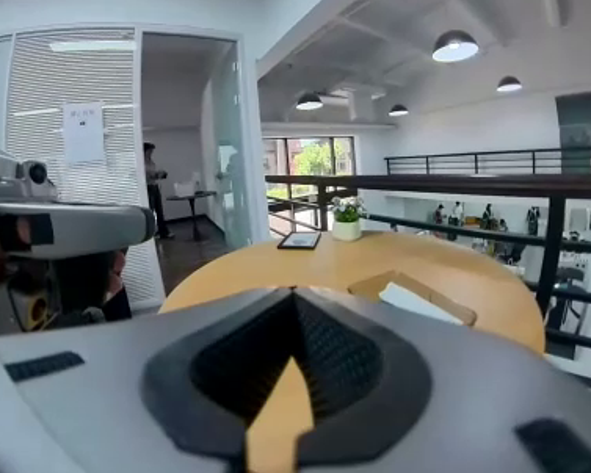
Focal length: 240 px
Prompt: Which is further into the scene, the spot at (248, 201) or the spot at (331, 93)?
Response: The spot at (331, 93).

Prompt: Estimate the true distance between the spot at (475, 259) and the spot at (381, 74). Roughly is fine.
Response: 442 cm.

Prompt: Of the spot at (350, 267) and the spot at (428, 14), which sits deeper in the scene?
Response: The spot at (428, 14).

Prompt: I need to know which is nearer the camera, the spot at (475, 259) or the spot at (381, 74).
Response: The spot at (475, 259).

